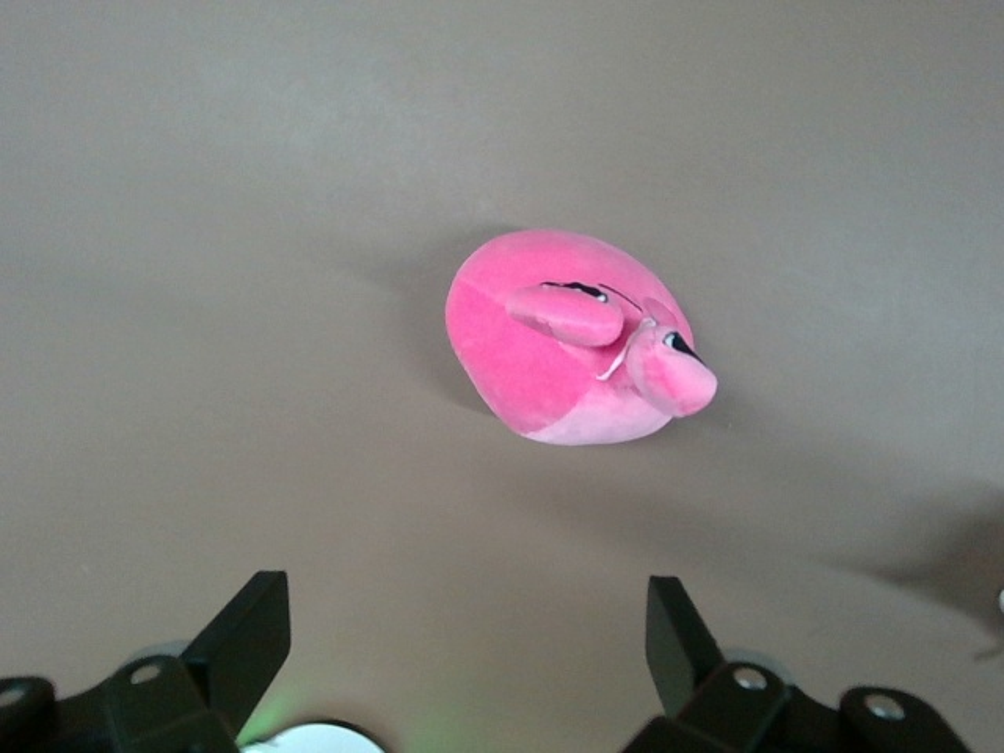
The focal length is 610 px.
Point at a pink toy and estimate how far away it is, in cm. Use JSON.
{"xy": [570, 338], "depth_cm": 31.9}
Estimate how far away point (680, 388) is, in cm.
32.4
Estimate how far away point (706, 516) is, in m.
0.530
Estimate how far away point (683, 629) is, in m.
0.123
